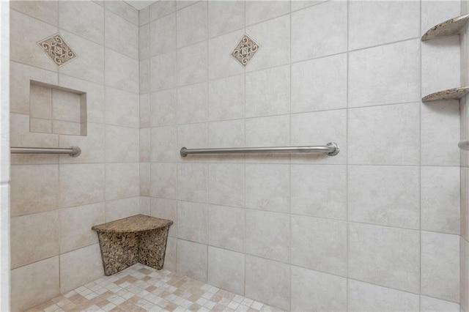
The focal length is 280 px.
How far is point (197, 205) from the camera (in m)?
1.812
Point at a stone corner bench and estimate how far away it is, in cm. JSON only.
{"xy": [133, 242], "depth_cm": 199.1}
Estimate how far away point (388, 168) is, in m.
1.294
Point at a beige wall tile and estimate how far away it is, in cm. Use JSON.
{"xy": [385, 195], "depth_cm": 130.0}
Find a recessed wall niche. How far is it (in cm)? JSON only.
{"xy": [56, 110], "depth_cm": 167.6}
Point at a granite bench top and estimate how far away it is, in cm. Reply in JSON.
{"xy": [133, 224], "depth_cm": 183.9}
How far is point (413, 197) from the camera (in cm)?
125.0
